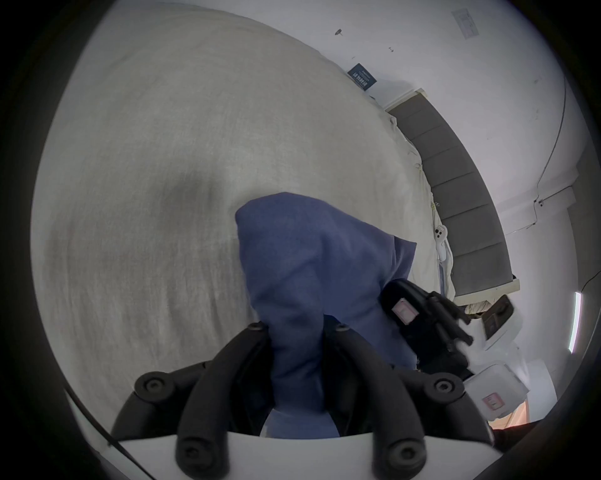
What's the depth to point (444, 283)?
50.8 centimetres

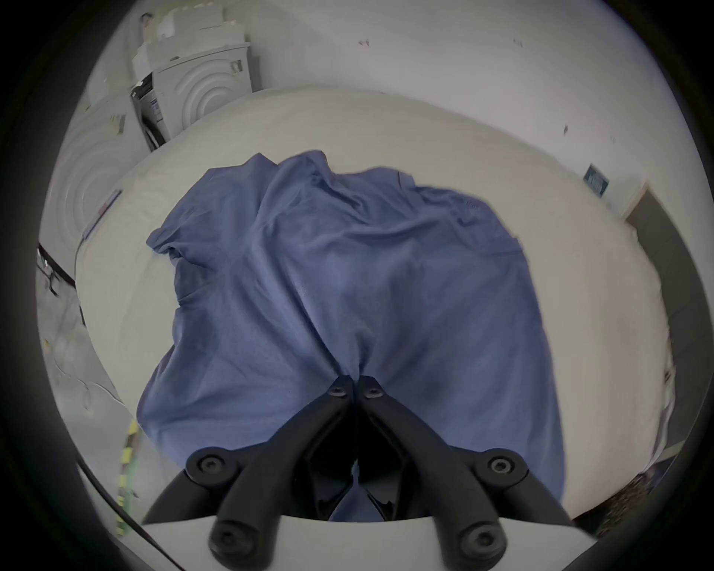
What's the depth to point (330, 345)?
14.1 centimetres

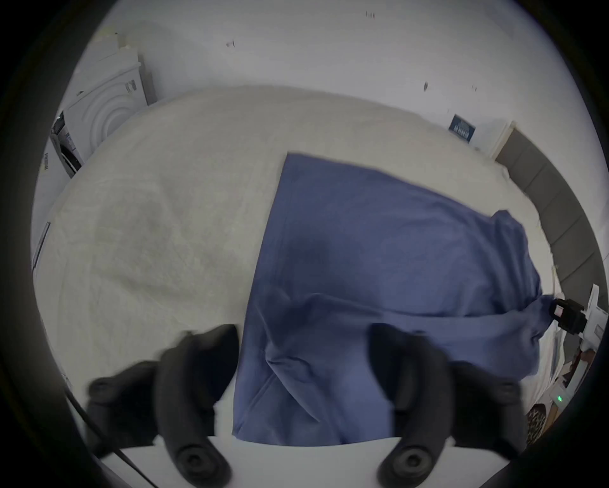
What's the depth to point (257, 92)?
46.8 centimetres

